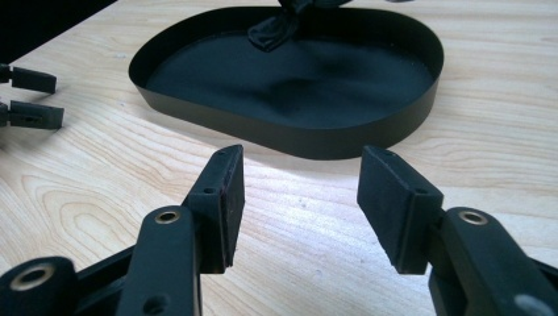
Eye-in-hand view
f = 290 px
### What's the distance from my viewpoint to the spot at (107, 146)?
25.9 centimeters

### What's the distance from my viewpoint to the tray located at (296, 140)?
18.6 centimeters

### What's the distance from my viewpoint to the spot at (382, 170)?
8.8 centimeters

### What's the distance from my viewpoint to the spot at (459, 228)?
6.3 centimeters

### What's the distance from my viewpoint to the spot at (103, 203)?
21.4 centimeters

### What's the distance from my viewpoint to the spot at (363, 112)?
21.2 centimeters

